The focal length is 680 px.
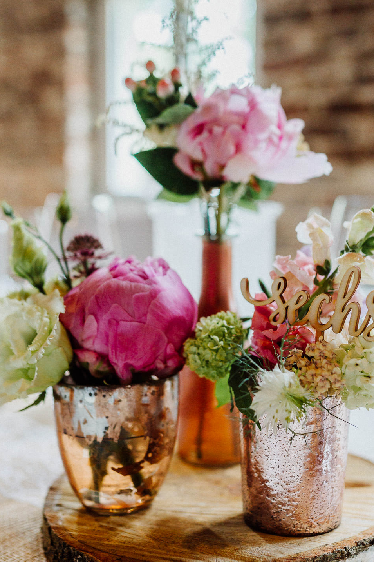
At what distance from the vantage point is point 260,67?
10.2ft

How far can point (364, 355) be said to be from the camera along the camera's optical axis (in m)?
0.52

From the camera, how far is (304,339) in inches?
22.0

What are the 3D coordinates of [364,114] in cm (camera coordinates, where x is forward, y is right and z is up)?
(279, 74, 69)

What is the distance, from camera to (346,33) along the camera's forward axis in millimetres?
2800

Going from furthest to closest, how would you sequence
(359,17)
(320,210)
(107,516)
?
1. (359,17)
2. (320,210)
3. (107,516)

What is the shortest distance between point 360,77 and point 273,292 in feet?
8.08

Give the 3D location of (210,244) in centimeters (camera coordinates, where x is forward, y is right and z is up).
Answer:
(79, 3, 4)

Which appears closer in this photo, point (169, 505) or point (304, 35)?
point (169, 505)

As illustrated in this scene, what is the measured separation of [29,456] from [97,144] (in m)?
3.16

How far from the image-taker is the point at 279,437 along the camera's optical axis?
56 centimetres

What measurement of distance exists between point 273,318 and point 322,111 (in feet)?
8.25

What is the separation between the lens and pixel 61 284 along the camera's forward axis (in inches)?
26.2

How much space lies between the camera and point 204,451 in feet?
2.56

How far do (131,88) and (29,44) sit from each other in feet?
11.1

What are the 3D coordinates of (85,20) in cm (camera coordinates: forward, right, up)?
(375, -55, 142)

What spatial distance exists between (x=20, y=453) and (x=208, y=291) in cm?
33

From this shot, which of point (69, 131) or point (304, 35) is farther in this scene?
point (69, 131)

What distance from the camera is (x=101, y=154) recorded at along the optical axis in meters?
3.83

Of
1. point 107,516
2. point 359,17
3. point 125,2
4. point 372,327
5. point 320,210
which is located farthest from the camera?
point 125,2

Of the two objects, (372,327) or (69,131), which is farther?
(69,131)

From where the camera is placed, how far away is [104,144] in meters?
3.83

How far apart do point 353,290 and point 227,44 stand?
37cm
